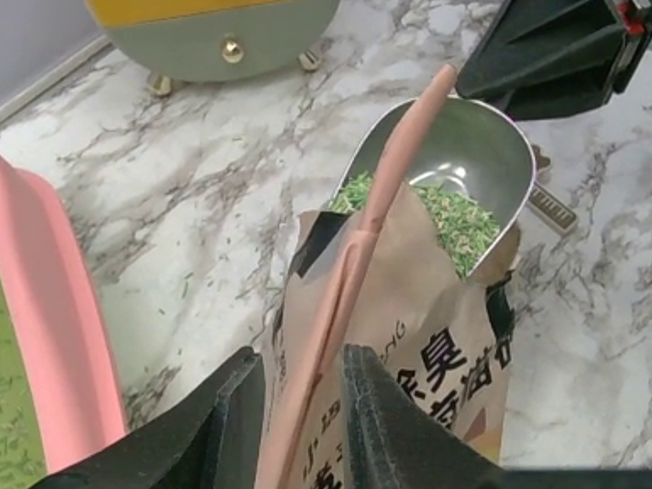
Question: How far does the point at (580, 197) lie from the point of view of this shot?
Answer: About 57.8 cm

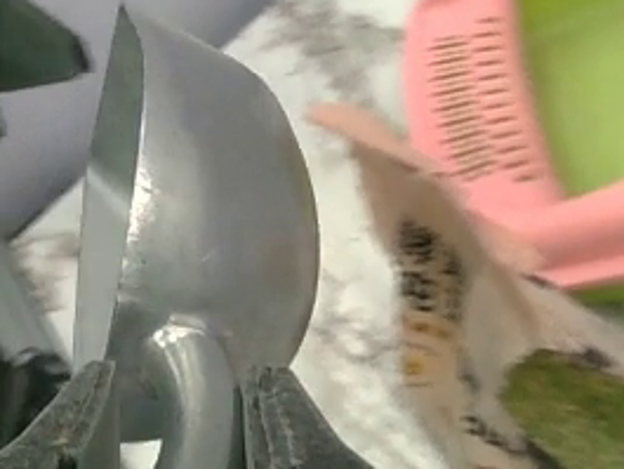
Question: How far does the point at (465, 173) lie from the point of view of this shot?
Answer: About 56.7 cm

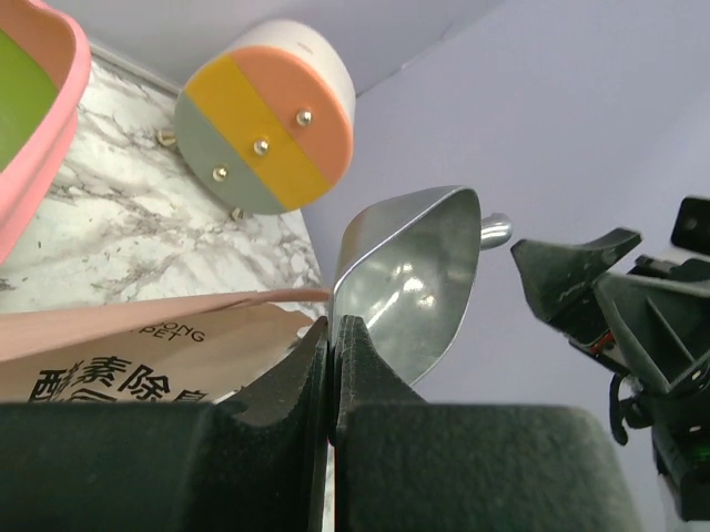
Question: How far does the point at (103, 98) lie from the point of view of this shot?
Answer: About 56.3 cm

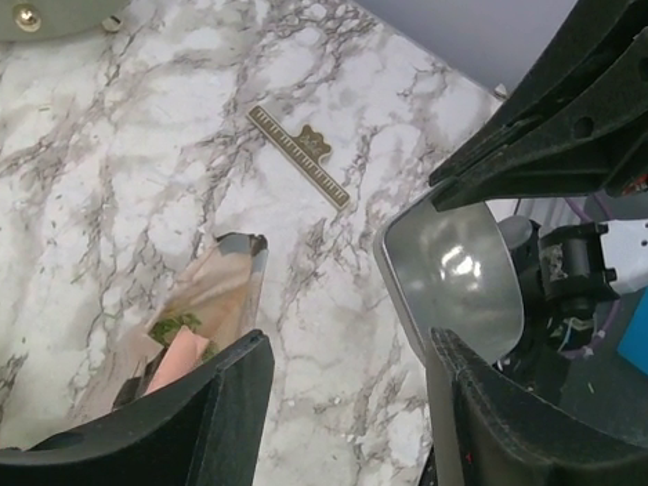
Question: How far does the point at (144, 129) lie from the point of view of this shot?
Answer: About 58.1 cm

